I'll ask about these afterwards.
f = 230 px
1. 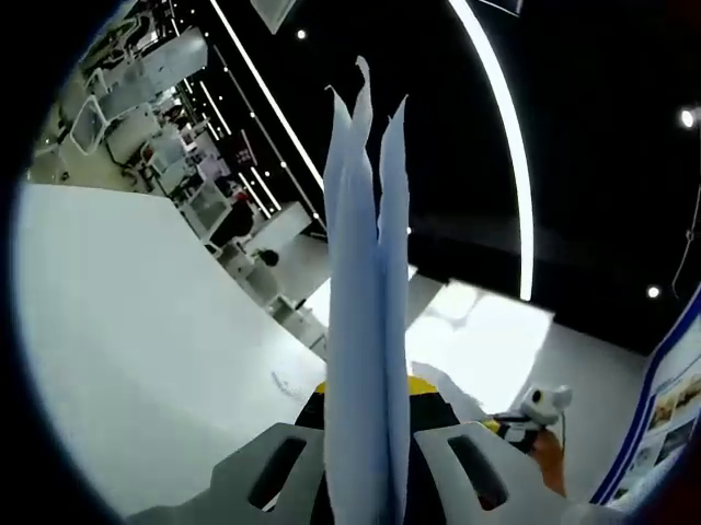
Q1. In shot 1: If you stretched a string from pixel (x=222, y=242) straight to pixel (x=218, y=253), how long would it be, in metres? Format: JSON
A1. {"answer_m": 0.11}

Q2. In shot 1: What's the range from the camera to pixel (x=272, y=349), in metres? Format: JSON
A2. {"answer_m": 0.52}

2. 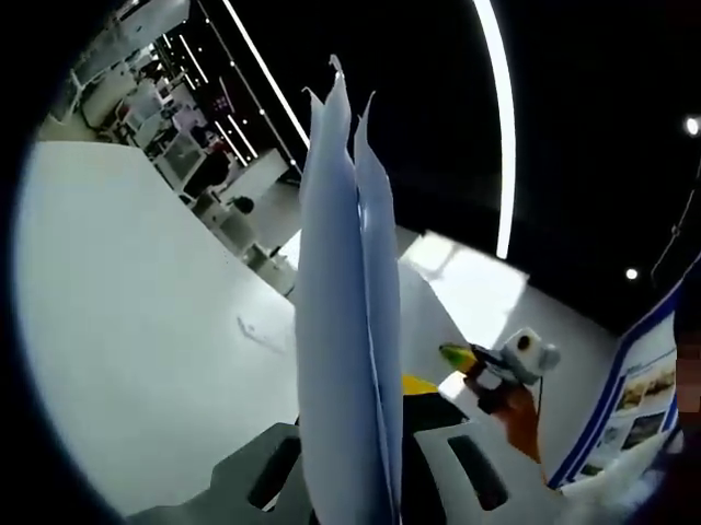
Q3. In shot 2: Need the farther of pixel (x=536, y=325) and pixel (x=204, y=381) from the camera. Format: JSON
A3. {"answer": "pixel (x=536, y=325)"}

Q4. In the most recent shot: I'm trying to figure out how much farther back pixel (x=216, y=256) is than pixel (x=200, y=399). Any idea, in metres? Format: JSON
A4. {"answer_m": 0.43}

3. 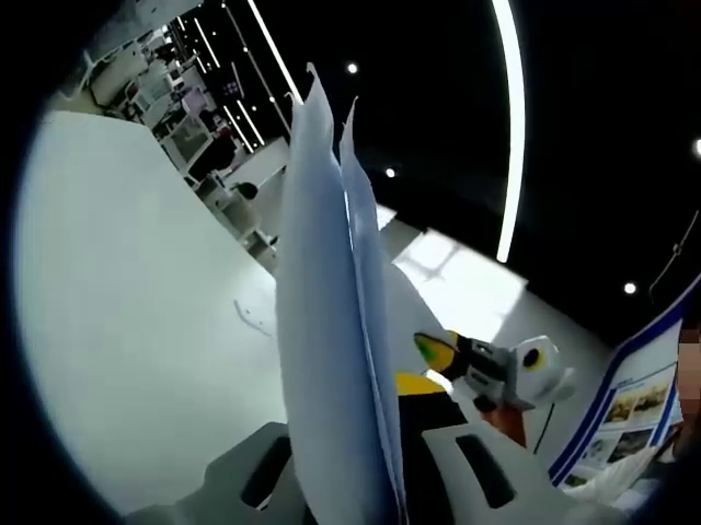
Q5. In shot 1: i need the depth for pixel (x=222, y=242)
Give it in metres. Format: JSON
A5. {"answer_m": 1.86}

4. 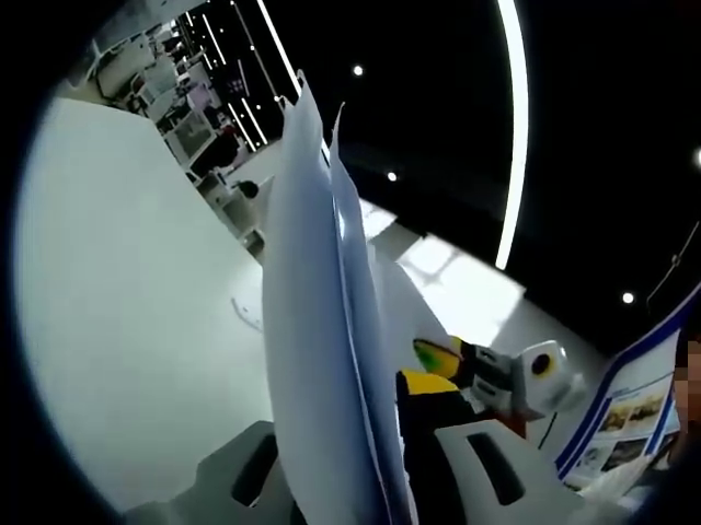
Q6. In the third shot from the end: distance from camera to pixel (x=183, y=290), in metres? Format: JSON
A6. {"answer_m": 0.24}

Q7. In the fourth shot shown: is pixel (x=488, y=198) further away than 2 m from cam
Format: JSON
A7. {"answer": true}

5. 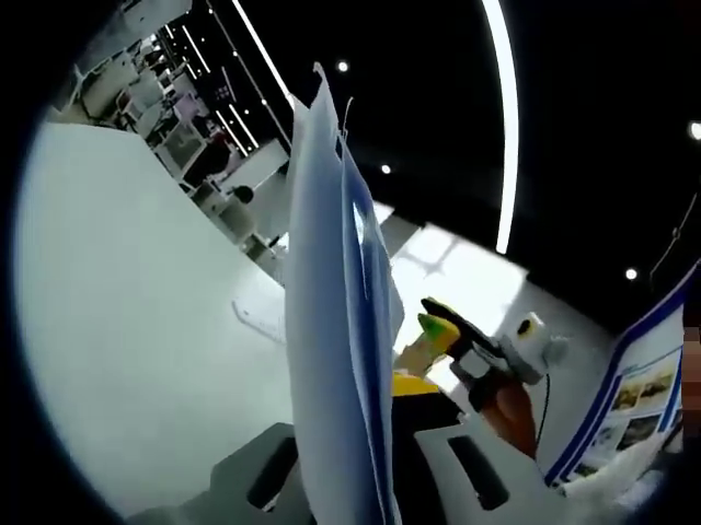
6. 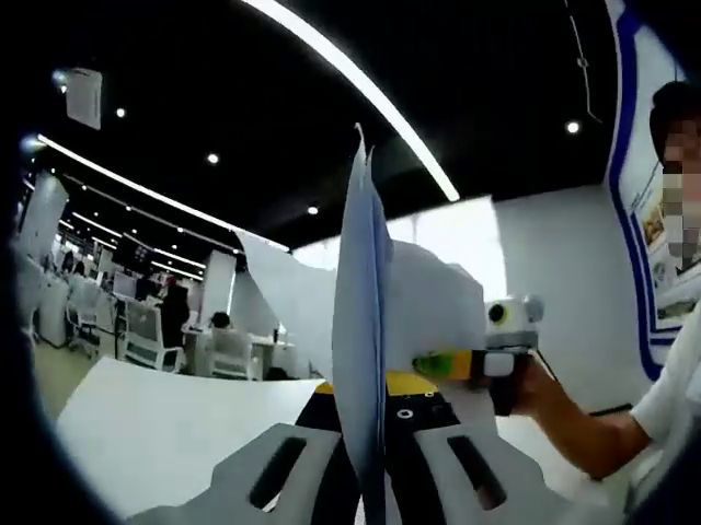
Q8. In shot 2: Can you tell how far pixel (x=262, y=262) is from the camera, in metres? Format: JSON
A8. {"answer_m": 3.11}

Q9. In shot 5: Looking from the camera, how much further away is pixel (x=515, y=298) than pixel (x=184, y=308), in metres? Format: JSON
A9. {"answer_m": 2.21}

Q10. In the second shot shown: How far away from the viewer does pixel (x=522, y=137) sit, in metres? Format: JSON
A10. {"answer_m": 1.58}

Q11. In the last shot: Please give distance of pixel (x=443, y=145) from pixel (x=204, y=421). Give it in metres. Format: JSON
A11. {"answer_m": 2.81}

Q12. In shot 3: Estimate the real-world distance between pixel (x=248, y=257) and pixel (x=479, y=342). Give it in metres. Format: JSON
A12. {"answer_m": 0.86}

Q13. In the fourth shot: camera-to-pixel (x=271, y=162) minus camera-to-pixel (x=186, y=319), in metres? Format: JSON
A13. {"answer_m": 4.79}

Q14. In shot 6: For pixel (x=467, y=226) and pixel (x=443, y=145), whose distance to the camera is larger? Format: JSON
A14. {"answer": "pixel (x=467, y=226)"}

